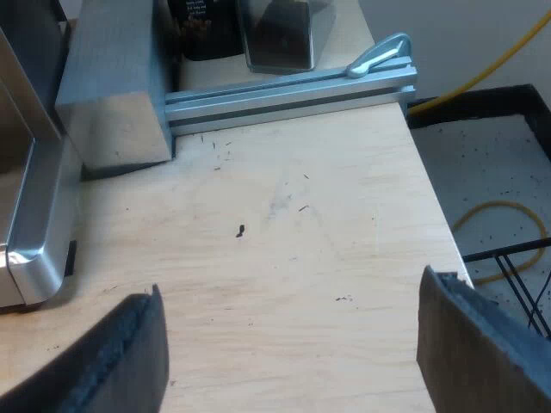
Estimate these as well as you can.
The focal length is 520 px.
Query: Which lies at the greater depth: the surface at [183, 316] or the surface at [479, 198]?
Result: surface at [479, 198]
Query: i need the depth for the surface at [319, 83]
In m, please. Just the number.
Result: 0.503
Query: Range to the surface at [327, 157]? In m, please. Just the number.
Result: 0.482
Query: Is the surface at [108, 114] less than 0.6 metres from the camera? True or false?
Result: True
